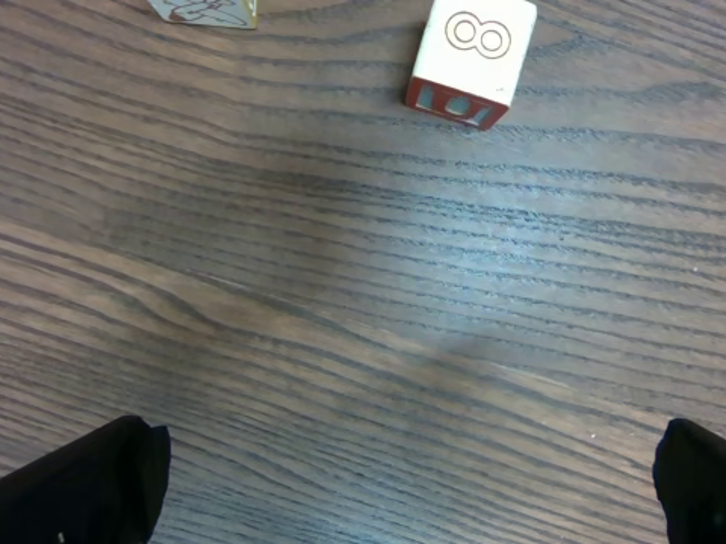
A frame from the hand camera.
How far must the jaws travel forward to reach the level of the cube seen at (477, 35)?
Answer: roughly 8.7 cm
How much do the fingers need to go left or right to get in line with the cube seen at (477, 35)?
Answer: 2.5 cm right
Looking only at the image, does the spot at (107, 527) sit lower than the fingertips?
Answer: yes
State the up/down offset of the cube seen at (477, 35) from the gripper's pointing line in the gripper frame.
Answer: 7.2 cm up
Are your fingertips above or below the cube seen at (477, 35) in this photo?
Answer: below
